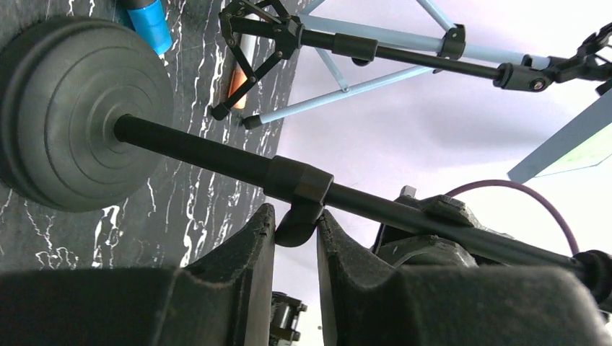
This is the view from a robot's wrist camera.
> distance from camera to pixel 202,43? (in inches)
About 11.6 in
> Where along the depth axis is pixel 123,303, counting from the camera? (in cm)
About 3.1 cm
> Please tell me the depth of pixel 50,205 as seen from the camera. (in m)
About 0.164 m
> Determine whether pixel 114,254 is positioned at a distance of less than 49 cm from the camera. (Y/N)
Y
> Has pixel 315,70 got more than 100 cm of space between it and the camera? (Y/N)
N
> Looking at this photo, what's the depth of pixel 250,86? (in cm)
About 32.5 cm
